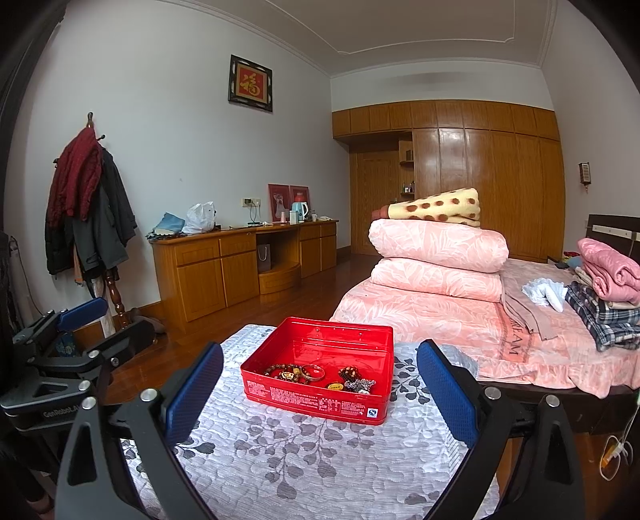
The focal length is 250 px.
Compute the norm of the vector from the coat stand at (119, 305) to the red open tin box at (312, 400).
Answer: Roughly 1.56 meters
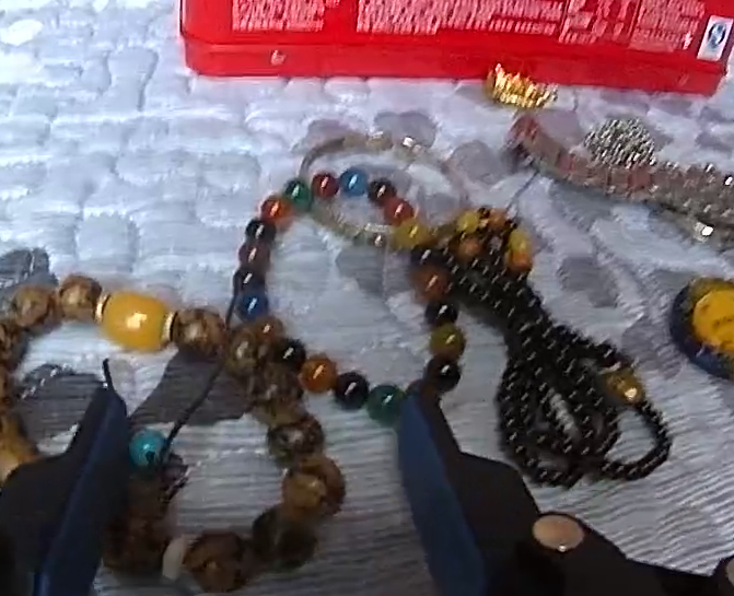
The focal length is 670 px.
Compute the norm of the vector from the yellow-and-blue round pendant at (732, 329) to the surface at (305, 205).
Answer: Roughly 0.12 meters
